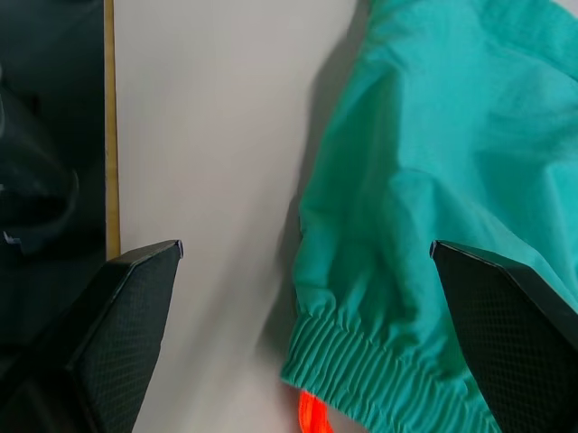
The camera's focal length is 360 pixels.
The surface at 276,268 nearer to the lens than the surface at 354,330? (Y/N) -> N
If you stretched a string from the surface at 330,241 straight to the orange drawstring @ 311,413, how long would it be? Tell me briefly. -> Somewhere around 64 mm.
Depth of the surface at 104,351 from the viewer? Tell me briefly. -> 60 mm from the camera.
Which of the orange drawstring @ 311,413 and the surface at 330,241 is the camera farther from? Tell me briefly. -> The surface at 330,241 is the more distant one.
